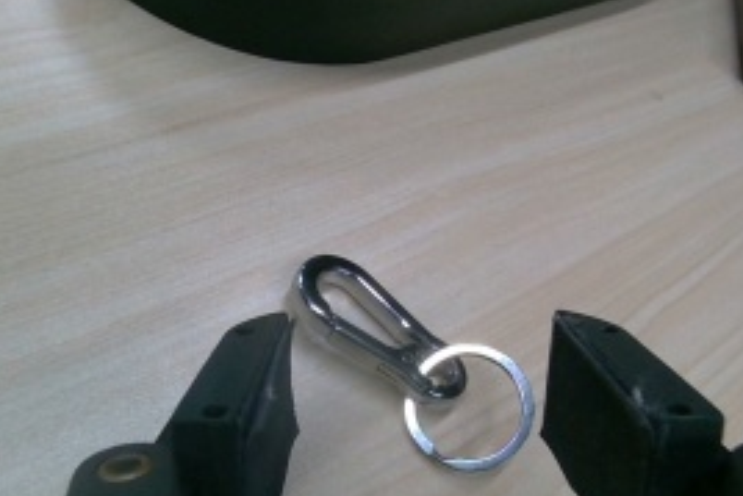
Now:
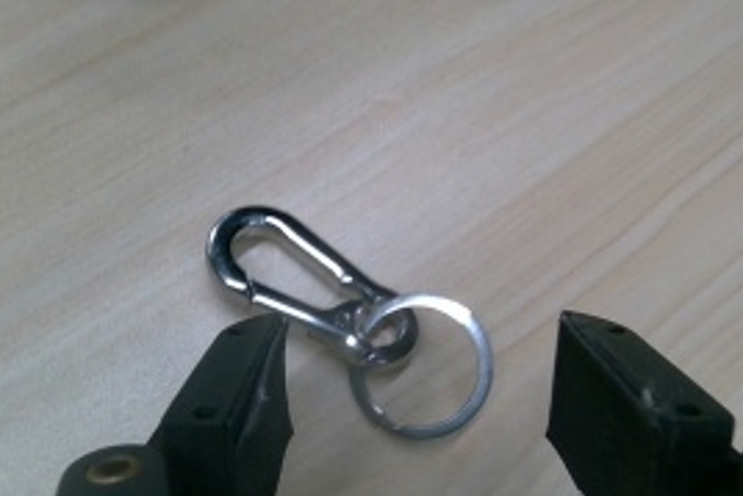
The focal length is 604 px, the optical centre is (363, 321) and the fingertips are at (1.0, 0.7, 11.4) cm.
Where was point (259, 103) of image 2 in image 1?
[334, 178]
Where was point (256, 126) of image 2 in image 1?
[331, 195]
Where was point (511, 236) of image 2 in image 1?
[537, 312]
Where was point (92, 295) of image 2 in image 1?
[181, 310]
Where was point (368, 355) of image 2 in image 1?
[428, 390]
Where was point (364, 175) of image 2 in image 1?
[417, 249]
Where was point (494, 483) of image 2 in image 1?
out of view
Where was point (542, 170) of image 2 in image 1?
[556, 267]
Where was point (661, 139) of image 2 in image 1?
[642, 259]
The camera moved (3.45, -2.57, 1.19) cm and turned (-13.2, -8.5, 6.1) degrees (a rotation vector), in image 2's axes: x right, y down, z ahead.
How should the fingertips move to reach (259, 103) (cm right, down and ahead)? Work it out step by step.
Match in image 1: (334, 178)
Lens distortion: small
With the camera's turn undone = (334, 178) rotated by (13.2, 8.5, -6.1) degrees = (401, 19)
Shift in x = 401 − 259 = 142 px
Pixels from centre = 401 − 363 = 38 px
Depth = (focal length × move right − pixels from centre × move ahead) ÷ shift = (604 × 3.45 − 38 × 1.19) ÷ 142 = (2083.8 − 45.22) ÷ 142 = 2038.58 ÷ 142 = 14.4 cm
Right of the camera = (x − centre x) × depth ÷ focal length = (259 − 363) × 14.4 ÷ 604 = -2.5 cm
Down from the camera = (y − centre y) × depth ÷ focal length = (103 − 321) × 14.4 ÷ 604 = -5.2 cm
From the fingertips = (right, down, depth) − fingertips = (-2.5, -5.2, 14.4) − (1.0, 0.7, 11.4) = (-3.5, -5.9, 3.0) cm
Would closing now pinch that exact spot? no
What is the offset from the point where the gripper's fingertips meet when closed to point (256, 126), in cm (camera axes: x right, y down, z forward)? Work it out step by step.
Match in image 1: (331, 195)
Lens distortion: small
With the camera's turn undone = (331, 195) rotated by (13.2, 8.5, -6.1) degrees = (400, 39)
Shift in x = 400 − 256 = 144 px
Pixels from centre = 400 − 363 = 37 px
Depth = (focal length × move right − pixels from centre × move ahead) ÷ shift = (604 × 3.45 − 37 × 1.19) ÷ 144 = (2083.8 − 44.03) ÷ 144 = 2039.77 ÷ 144 = 14.2 cm
Right of the camera = (x − centre x) × depth ÷ focal length = (256 − 363) × 14.2 ÷ 604 = -2.5 cm
Down from the camera = (y − centre y) × depth ÷ focal length = (126 − 321) × 14.2 ÷ 604 = -4.6 cm
From the fingertips = (right, down, depth) − fingertips = (-2.5, -4.6, 14.2) − (1.0, 0.7, 11.4) = (-3.5, -5.3, 2.8) cm
Would closing now pinch that exact spot? no
